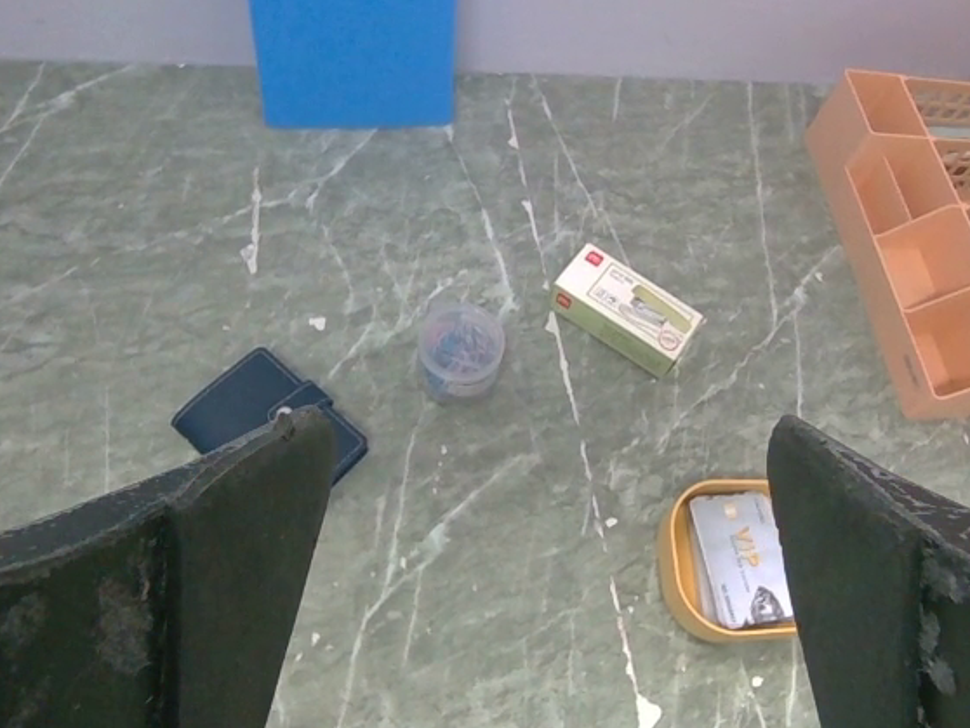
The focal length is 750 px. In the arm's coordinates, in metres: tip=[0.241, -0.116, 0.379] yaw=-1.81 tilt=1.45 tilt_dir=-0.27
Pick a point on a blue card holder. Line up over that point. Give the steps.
Blue card holder: at (258, 390)
Where the gripper would land: (425, 675)
Offset right in the image ≈ -0.131 m
Offset up in the image ≈ 0.168 m
Image right, in the arm's axes = (cos(yaw), sin(yaw)) = (cos(-1.81), sin(-1.81)) = (-0.237, -0.972)
Image up, in the arm's axes = (-sin(yaw), cos(yaw)) = (0.972, -0.237)
Move = offset right × image right + offset up × image up = -0.131 × (-0.237, -0.972) + 0.168 × (0.972, -0.237) = (0.194, 0.088) m
Goal = tip + move = (0.241, -0.116) + (0.194, 0.088) = (0.435, -0.028) m
Distance to move = √(0.194² + 0.088²) = 0.213 m
Lined up to begin with (within 0.02 m)? 0.213 ≥ 0.02, so no
